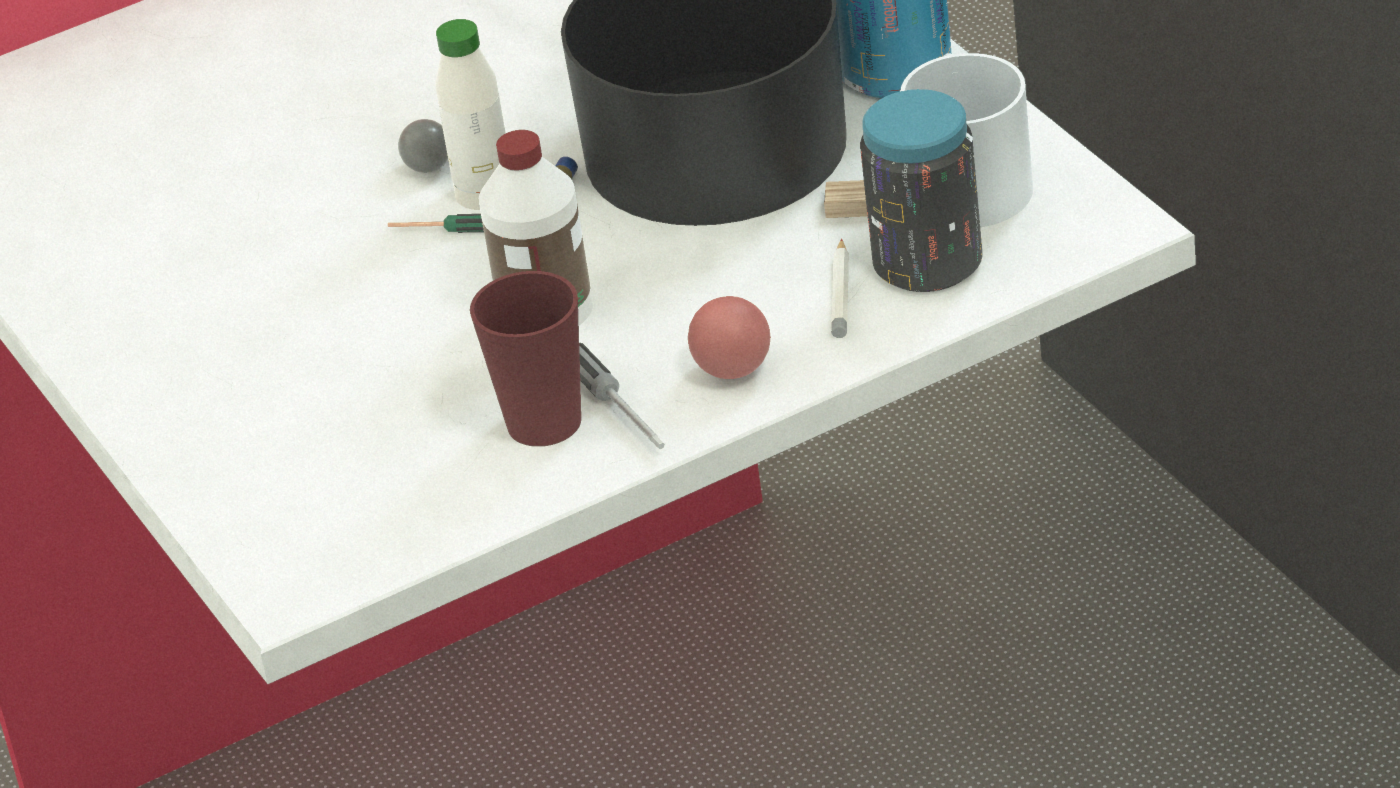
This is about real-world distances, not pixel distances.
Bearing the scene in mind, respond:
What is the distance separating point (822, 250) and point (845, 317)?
9.2 cm

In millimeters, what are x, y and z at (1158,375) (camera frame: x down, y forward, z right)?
(-17, 3896, 424)

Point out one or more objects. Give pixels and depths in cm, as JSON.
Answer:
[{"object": "block", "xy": [845, 199], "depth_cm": 301.3}]

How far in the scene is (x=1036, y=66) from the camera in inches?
152.28

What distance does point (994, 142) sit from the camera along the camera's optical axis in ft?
9.688

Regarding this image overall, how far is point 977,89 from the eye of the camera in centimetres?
302.1

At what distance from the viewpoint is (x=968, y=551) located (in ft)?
12.797

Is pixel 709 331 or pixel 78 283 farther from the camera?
pixel 78 283

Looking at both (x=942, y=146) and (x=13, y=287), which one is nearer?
(x=942, y=146)

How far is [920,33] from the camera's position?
309.6 centimetres

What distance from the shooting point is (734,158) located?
2.996 metres

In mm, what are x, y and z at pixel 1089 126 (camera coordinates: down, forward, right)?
(-242, 3820, 353)

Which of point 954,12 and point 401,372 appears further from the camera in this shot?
point 954,12

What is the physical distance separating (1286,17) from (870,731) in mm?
749

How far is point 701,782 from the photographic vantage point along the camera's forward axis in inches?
145.55

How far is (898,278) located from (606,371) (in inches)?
8.62

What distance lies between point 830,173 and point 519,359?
0.369 metres

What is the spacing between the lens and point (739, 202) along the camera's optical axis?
302.1 cm
